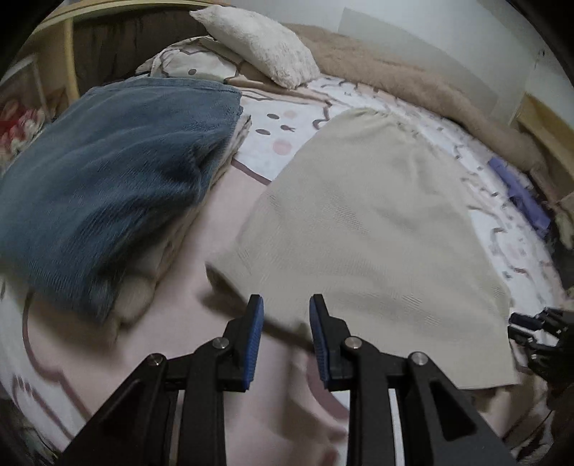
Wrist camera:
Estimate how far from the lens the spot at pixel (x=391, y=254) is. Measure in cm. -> 19.8
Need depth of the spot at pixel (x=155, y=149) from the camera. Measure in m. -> 0.100
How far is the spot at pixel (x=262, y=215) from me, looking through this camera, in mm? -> 192
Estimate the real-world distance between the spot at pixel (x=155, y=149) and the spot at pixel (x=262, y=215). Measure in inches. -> 4.3
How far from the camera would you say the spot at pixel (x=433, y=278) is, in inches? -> 7.4
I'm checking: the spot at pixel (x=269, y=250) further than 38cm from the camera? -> No
